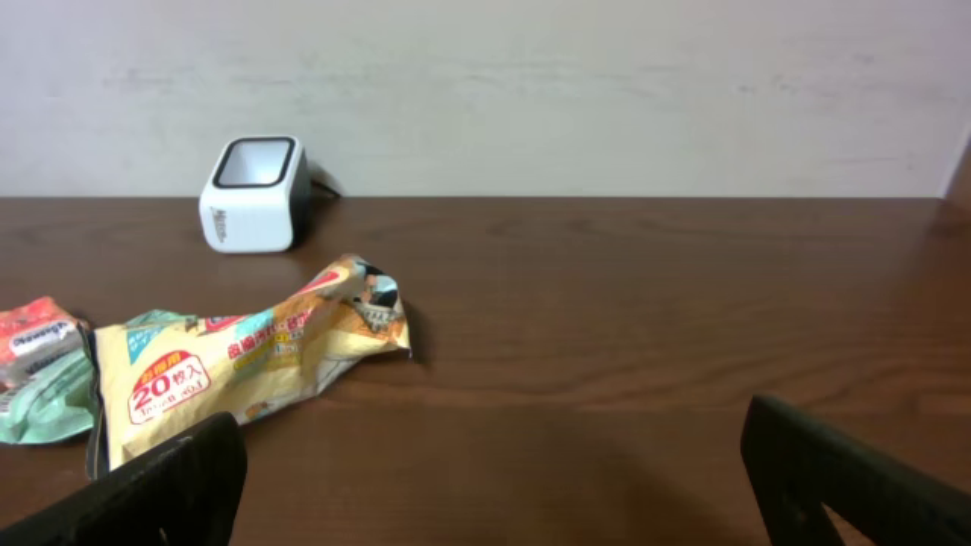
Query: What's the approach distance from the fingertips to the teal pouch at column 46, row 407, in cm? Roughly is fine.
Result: Around 15 cm to go.
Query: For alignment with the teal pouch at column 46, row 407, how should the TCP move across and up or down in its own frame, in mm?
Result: You'd move 253 mm to the left and 118 mm down.
